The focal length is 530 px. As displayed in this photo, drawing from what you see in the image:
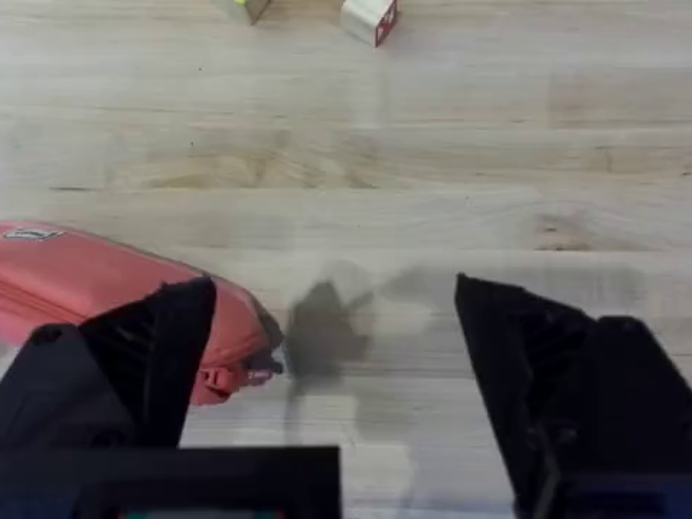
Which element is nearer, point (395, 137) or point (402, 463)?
point (402, 463)

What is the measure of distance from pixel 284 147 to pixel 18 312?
0.210m

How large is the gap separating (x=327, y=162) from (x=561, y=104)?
0.178 m

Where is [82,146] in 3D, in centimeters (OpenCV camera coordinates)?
(-20.7, -8.9, 40.8)

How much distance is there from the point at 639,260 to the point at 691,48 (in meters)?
0.165

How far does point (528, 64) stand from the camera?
1.309 feet

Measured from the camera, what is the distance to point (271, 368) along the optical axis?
1.246 feet

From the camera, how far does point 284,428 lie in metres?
0.377

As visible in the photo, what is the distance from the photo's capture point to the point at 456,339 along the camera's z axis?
1.241 feet

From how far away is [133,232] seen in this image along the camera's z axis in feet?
1.304

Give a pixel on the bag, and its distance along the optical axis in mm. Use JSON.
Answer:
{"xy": [67, 281], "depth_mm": 315}

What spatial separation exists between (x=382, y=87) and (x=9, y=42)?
30.8 cm

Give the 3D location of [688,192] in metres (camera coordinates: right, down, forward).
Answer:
(0.245, -0.048, 0.383)

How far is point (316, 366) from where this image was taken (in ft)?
1.249

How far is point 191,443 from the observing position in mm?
378

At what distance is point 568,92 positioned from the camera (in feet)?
1.296

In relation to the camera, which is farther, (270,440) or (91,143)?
(91,143)
